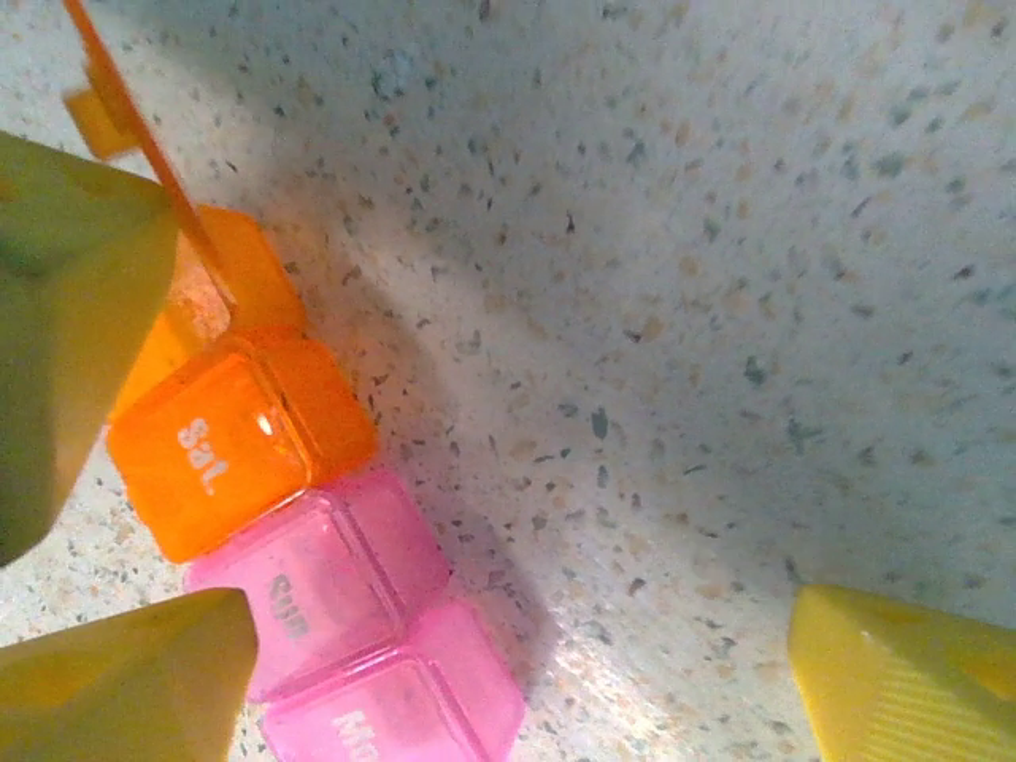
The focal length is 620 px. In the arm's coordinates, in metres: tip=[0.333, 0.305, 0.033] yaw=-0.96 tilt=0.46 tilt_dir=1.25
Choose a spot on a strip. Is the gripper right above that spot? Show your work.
Strip: at (286, 524)
Going straight down, the gripper lands at: (552, 565)
Offset right in the picture ≈ -0.040 m
Offset up in the picture ≈ 0.011 m
Picture right, in the arm's axes = (cos(yaw), sin(yaw)) = (cos(-0.96), sin(-0.96)) = (0.574, -0.819)
Picture up, in the arm's axes = (-sin(yaw), cos(yaw)) = (0.819, 0.574)
Move = offset right × picture right + offset up × picture up = -0.040 × (0.574, -0.819) + 0.011 × (0.819, 0.574) = (-0.014, 0.039) m
Target = tip + move = (0.333, 0.305) + (-0.014, 0.039) = (0.319, 0.344) m
Length of the move = √((-0.014)² + 0.039²) = 0.041 m
Lined up (within 0.02 m)? 0.041 ≥ 0.02, so no
